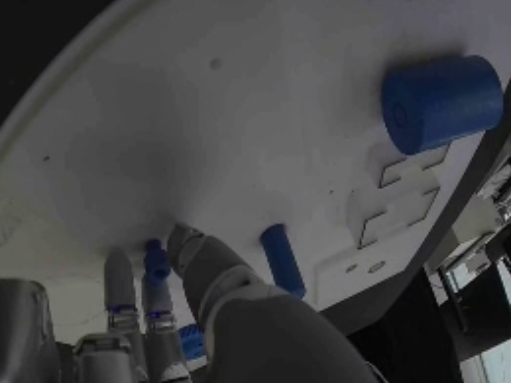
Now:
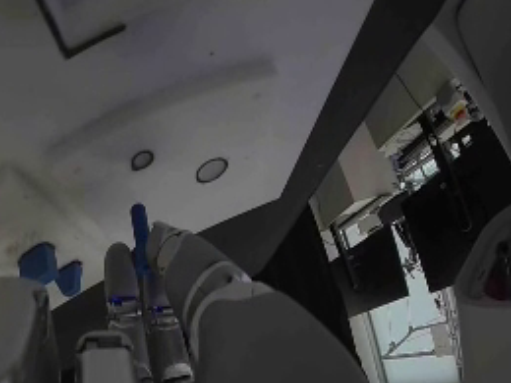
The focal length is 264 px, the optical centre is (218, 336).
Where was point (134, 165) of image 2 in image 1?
[346, 270]
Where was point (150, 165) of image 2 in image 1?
[352, 269]
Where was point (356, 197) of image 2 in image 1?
[461, 239]
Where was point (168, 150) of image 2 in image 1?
[362, 263]
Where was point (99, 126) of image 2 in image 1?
[341, 257]
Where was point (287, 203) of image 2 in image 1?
[409, 271]
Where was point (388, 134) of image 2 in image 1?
[483, 179]
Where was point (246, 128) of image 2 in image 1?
[395, 248]
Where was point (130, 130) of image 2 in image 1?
[352, 258]
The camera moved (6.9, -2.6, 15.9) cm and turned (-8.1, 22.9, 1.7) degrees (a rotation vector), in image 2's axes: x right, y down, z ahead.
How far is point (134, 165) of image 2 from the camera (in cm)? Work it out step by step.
In image 1: (346, 270)
Lens distortion: too large to triangulate
Depth by eye ≈ 12.3 cm
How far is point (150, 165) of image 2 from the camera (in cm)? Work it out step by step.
In image 1: (352, 269)
Lens distortion: too large to triangulate
Depth by eye ≈ 12.9 cm
